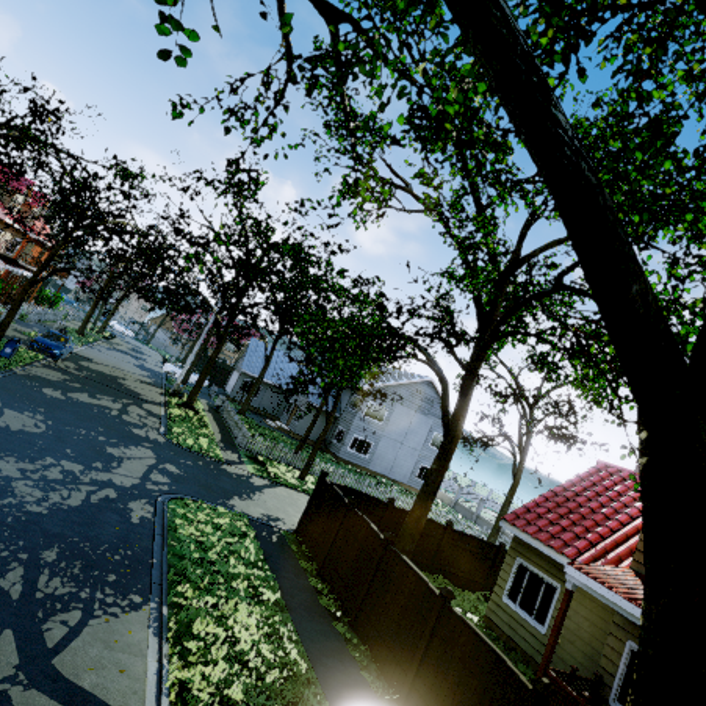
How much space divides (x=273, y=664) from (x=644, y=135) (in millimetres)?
11043

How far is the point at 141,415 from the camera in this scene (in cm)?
2685

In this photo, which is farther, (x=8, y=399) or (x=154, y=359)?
(x=154, y=359)

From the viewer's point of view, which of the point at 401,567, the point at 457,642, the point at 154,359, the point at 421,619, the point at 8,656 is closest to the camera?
the point at 8,656

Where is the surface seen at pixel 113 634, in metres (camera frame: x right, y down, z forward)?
(-3.81, 4.49, 8.92)

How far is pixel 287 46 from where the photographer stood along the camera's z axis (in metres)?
8.71

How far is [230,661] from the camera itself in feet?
31.0

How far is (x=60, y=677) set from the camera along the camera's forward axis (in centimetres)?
756

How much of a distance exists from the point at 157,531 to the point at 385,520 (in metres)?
8.41

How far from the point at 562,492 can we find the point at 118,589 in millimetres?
13815

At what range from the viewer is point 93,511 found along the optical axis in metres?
13.2

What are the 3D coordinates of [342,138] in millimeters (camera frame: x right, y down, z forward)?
(-241, -5409, 12190)

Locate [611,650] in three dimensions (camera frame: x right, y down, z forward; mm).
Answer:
(6074, 6879, 11877)

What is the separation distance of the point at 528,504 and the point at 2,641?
1450 cm

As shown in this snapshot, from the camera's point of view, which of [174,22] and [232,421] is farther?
[232,421]

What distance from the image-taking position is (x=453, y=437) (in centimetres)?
1772

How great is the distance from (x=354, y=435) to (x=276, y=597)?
30088mm

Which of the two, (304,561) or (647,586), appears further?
(304,561)

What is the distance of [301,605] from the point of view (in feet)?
42.2

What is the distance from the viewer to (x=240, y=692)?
28.3 ft

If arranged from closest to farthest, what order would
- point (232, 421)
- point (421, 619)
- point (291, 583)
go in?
point (421, 619), point (291, 583), point (232, 421)

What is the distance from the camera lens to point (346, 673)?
1056cm

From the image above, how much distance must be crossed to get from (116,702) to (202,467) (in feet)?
48.5
